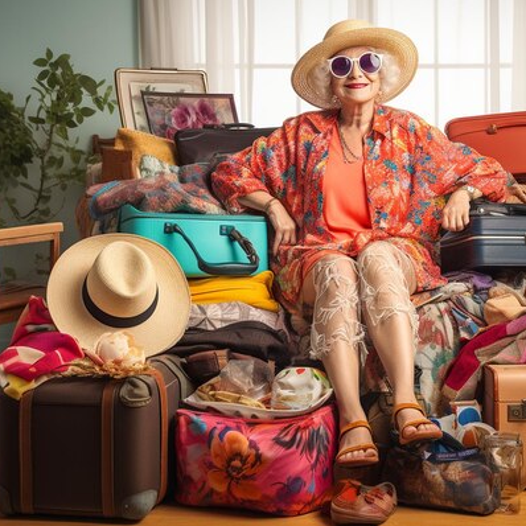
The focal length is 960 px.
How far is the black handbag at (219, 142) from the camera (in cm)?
353.5
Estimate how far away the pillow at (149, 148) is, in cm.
350.3
